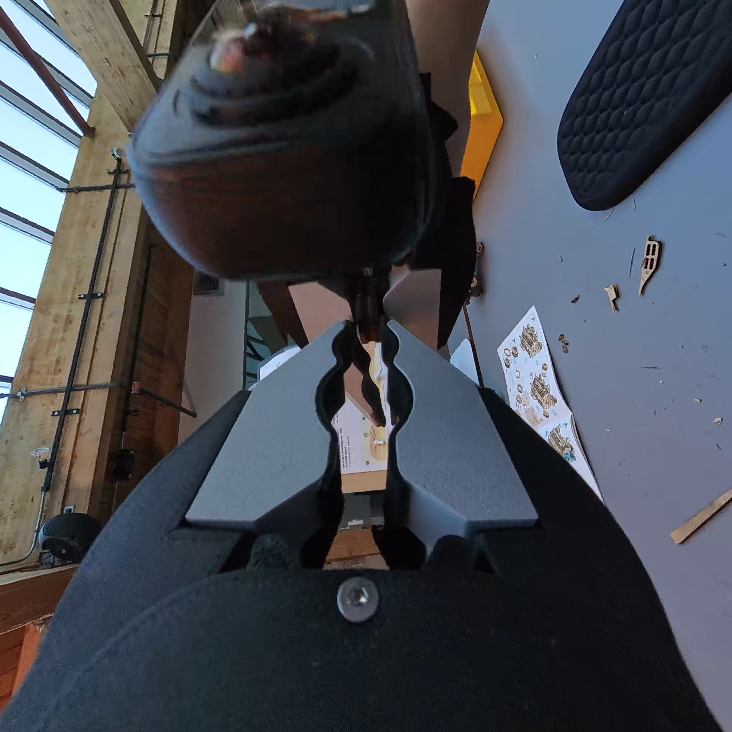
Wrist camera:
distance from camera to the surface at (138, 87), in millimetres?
3786 millimetres.

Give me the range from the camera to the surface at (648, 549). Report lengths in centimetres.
32.6 centimetres.

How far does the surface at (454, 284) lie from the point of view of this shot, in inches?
5.7 inches.

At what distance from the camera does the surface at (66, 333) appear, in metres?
3.360 metres.

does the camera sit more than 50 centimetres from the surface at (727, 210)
Nope.

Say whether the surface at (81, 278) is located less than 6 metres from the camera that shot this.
Yep.

